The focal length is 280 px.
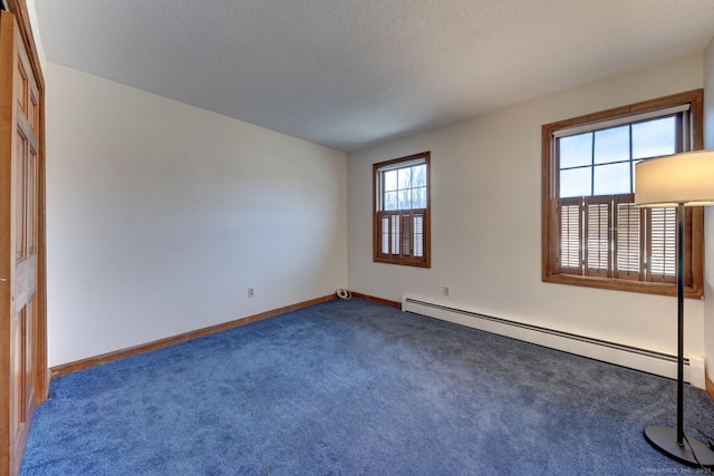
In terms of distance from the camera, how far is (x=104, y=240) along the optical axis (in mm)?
2459

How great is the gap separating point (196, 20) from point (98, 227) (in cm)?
191

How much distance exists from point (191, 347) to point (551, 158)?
4080mm

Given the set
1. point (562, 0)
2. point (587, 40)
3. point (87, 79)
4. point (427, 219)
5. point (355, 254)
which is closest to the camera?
point (562, 0)

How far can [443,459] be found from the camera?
1425 millimetres

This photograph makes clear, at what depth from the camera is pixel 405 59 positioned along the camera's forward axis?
85.7 inches

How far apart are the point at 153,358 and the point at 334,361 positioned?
65.4 inches

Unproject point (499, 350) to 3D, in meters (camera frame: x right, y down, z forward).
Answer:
(1.38, 1.09, 2.68)

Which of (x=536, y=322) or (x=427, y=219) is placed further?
(x=427, y=219)

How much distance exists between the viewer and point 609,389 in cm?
202

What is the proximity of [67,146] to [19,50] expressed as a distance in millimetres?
1174

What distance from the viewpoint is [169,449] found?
1496 millimetres

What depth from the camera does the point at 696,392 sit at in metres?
1.96

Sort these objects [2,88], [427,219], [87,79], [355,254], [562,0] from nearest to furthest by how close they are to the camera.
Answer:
[2,88]
[562,0]
[87,79]
[427,219]
[355,254]

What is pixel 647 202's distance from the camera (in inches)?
57.7

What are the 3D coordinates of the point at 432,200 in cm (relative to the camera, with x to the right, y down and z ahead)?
(102, -51, 374)

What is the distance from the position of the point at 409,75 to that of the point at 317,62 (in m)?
0.79

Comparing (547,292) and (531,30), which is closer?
(531,30)

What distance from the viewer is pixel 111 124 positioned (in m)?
2.49

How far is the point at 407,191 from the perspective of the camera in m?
4.11

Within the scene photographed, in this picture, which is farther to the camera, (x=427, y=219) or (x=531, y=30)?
(x=427, y=219)

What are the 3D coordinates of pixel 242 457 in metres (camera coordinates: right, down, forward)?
(-0.60, 1.14, 1.45)

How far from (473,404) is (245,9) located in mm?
2910
